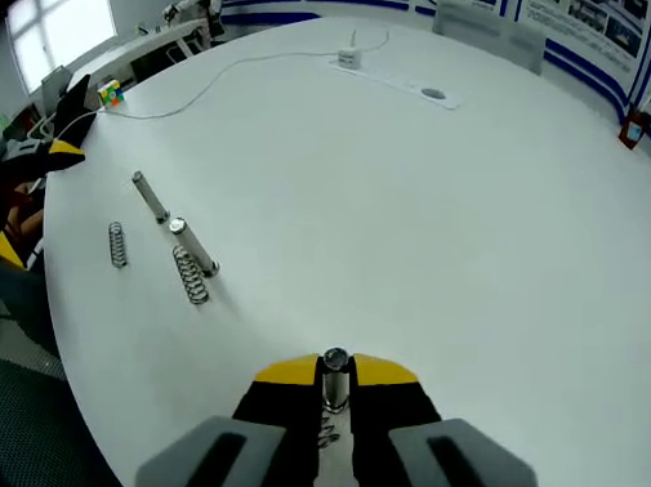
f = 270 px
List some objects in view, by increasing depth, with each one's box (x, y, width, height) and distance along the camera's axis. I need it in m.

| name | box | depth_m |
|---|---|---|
| metal coil spring | [318, 415, 22, 35] | 0.126 |
| metal coil spring | [173, 245, 36, 60] | 0.186 |
| metal coil spring | [108, 222, 20, 46] | 0.194 |
| white power strip | [329, 61, 133, 50] | 0.383 |
| white plug adapter | [338, 31, 24, 40] | 0.413 |
| gray chair | [432, 0, 113, 75] | 0.632 |
| gray chair | [165, 28, 46, 36] | 1.765 |

